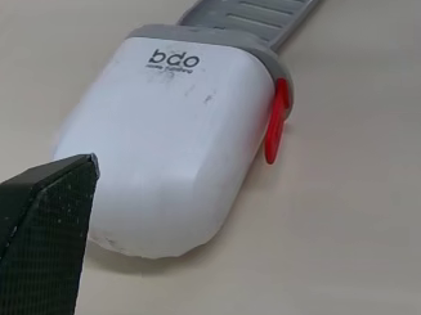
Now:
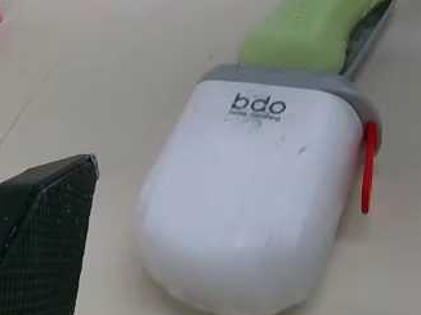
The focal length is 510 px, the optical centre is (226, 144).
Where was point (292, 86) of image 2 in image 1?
[207, 43]
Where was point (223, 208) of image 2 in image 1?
[129, 150]
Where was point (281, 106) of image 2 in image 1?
[194, 60]
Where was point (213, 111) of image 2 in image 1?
[132, 64]
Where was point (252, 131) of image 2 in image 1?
[165, 82]
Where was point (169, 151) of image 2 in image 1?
[87, 100]
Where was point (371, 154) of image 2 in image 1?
[280, 110]
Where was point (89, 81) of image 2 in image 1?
[31, 46]
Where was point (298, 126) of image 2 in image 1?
[208, 78]
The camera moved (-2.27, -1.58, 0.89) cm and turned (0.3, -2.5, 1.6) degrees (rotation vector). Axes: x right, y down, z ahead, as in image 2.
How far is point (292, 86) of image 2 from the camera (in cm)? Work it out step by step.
Match in image 1: (207, 43)
Lens distortion: small
Corrected for the turn = (207, 43) rotated by (-0.3, 2.5, -1.6) degrees = (226, 46)
Parallax in x = 226 - 292 = -66 px
Pixels from centre = 226 - 226 = 0 px
Depth = (focal length * move right - pixels from centre * move ahead) / parallax = (510 * (-2.27) - 0 * 0.89) / (-66) = (-1157.7 - 0) / (-66) = -1157.7 / (-66) = 17.5 cm
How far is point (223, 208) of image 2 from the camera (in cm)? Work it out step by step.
Match in image 1: (129, 150)
Lens distortion: small
Corrected for the turn = (129, 150) rotated by (-0.3, 2.5, -1.6) degrees = (152, 155)
Parallax in x = 152 - 223 = -71 px
Pixels from centre = 152 - 226 = -74 px
Depth = (focal length * move right - pixels from centre * move ahead) / parallax = (510 * (-2.27) - (-74) * 0.89) / (-71) = (-1157.7 - (-65.86)) / (-71) = -1091.84 / (-71) = 15.4 cm
